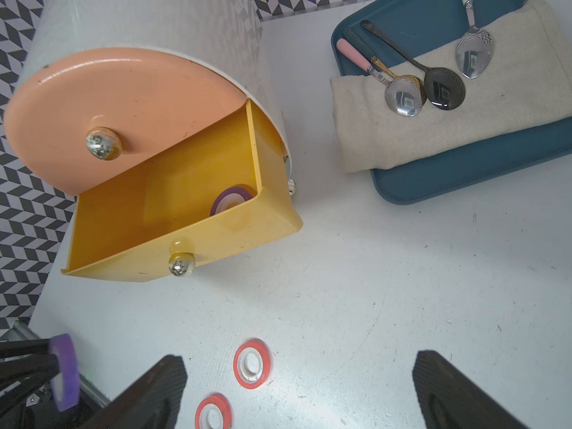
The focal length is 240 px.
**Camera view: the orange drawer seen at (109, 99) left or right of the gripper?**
left

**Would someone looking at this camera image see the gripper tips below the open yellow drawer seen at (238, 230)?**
yes

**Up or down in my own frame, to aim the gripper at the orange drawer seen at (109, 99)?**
up

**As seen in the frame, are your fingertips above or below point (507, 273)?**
below

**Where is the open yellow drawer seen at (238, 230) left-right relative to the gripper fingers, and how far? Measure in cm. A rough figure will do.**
4 cm left

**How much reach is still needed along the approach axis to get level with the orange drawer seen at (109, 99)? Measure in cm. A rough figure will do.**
approx. 12 cm

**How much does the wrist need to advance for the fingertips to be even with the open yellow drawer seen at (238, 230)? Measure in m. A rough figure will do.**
approx. 0.11 m

